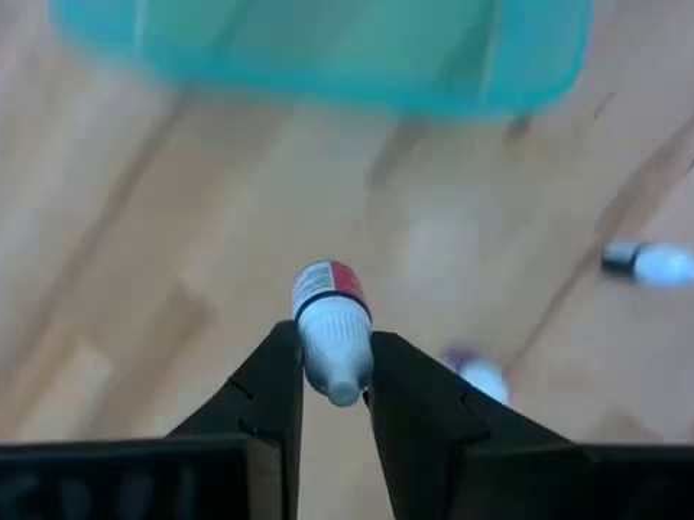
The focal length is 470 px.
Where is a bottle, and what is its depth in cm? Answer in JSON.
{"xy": [658, 265], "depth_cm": 20.3}
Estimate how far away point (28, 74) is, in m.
0.225
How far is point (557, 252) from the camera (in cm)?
23.7
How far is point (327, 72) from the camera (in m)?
0.226
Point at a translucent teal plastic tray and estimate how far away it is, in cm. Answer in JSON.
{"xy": [435, 57], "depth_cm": 22.6}
